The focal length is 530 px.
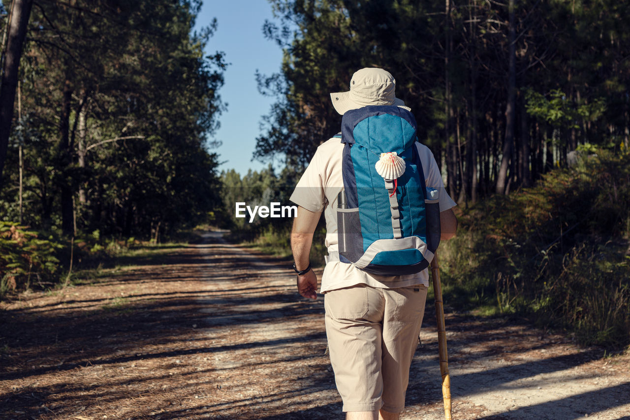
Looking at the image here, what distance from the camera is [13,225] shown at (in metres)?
10.7

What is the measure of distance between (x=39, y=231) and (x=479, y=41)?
15.0m

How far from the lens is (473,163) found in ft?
64.1

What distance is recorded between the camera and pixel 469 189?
2009 centimetres

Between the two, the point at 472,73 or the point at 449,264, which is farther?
the point at 472,73

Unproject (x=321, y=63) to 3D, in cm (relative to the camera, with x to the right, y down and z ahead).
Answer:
(26, -607, 2220)

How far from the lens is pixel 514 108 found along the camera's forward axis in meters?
16.6

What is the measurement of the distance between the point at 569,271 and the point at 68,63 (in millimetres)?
11992

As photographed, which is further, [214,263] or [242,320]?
[214,263]

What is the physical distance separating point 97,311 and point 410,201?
7.31 m

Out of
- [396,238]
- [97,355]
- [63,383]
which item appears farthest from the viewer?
[97,355]

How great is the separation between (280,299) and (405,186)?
7.57m

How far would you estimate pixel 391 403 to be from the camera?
2.66 metres

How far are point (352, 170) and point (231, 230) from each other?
50.9 m

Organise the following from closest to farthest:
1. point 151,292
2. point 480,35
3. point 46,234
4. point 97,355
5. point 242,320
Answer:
1. point 97,355
2. point 242,320
3. point 151,292
4. point 46,234
5. point 480,35

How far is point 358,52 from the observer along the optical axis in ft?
62.0

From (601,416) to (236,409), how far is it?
2772 mm

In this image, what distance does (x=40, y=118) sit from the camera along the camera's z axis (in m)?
16.7

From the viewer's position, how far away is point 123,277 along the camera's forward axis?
12.8 m

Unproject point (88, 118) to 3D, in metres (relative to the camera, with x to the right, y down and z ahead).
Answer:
(-9.16, -3.71, 21.64)

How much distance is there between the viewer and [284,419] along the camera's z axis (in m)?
4.02

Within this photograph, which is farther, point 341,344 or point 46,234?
point 46,234

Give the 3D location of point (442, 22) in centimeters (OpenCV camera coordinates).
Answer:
(408, -602, 1716)
